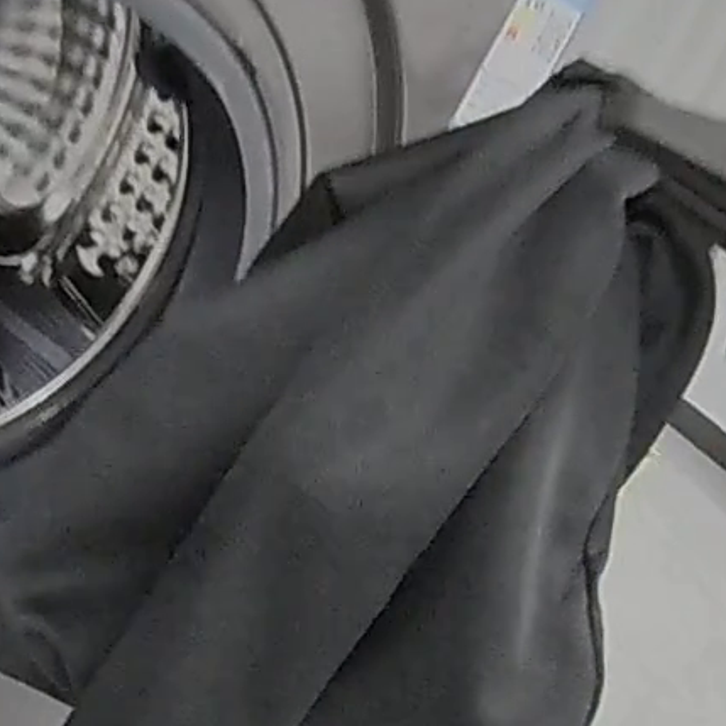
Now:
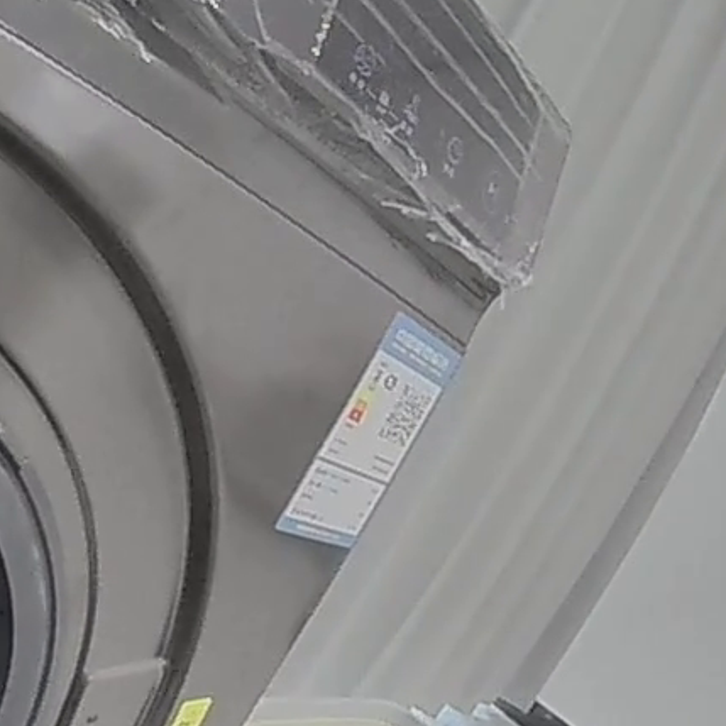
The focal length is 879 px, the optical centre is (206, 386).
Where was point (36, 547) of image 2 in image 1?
[265, 143]
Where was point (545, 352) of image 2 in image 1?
[660, 16]
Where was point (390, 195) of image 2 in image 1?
out of view
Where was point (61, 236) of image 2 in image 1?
out of view
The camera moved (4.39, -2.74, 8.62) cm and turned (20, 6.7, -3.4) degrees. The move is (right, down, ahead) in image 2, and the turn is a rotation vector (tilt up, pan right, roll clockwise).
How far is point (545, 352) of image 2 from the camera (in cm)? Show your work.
In image 1: (660, 16)
Lens distortion: too large to triangulate
Depth ~ 158.2 cm
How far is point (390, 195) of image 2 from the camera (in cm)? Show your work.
In image 1: out of view, so can't triangulate
Depth ~ 33.5 cm
